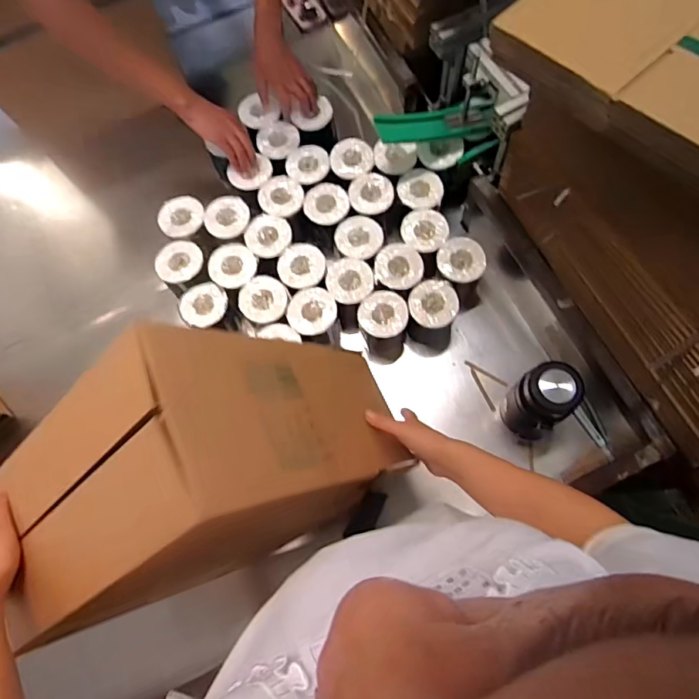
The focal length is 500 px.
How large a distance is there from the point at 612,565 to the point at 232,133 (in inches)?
37.98

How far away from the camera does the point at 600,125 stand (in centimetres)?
61.3

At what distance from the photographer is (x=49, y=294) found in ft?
4.003

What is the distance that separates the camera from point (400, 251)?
0.984 metres

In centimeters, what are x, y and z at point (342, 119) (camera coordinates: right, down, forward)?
(-2.0, -63.1, 137.8)

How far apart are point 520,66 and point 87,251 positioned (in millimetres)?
1025

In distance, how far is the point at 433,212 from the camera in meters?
1.005

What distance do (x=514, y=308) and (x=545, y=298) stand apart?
134 mm

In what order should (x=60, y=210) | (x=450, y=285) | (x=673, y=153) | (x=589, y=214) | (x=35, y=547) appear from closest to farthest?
(x=35, y=547) < (x=673, y=153) < (x=589, y=214) < (x=450, y=285) < (x=60, y=210)

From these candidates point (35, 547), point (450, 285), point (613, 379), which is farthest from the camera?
point (450, 285)

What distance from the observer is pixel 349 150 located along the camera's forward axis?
1042mm

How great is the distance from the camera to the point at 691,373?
73.7cm

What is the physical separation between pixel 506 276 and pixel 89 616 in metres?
0.896

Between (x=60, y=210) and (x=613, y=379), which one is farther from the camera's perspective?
(x=60, y=210)

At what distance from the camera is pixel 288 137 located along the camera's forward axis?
107.6cm

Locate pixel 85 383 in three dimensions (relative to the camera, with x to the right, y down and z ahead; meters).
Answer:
(-0.358, 0.045, 0.679)

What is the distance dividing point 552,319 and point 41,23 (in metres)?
1.055

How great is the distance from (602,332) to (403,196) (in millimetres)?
465

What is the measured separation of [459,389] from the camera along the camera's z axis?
1033 millimetres

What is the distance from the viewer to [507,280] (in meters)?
1.041

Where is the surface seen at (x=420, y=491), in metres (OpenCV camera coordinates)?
(0.145, 0.287, 1.016)

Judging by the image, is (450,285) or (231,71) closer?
(450,285)

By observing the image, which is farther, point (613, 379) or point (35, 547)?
point (613, 379)
